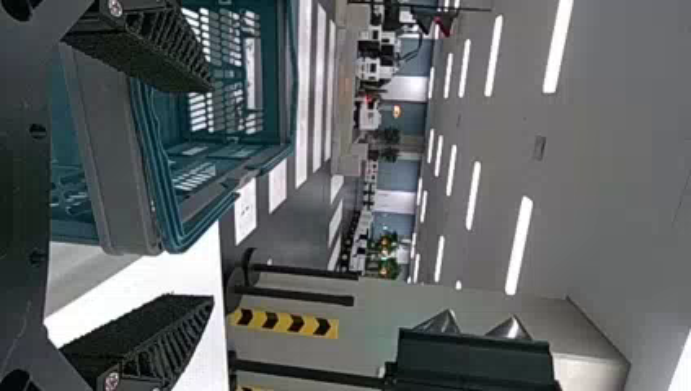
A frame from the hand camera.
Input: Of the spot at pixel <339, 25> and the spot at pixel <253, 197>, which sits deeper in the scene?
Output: the spot at pixel <339, 25>
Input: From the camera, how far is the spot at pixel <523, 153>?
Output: approx. 4.27 metres
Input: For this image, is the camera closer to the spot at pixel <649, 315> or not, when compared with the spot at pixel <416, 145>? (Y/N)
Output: Y
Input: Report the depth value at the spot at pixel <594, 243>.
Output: approx. 2.74 metres
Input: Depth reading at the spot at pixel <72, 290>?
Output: approx. 0.30 metres
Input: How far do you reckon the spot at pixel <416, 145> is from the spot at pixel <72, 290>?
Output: approx. 11.56 metres
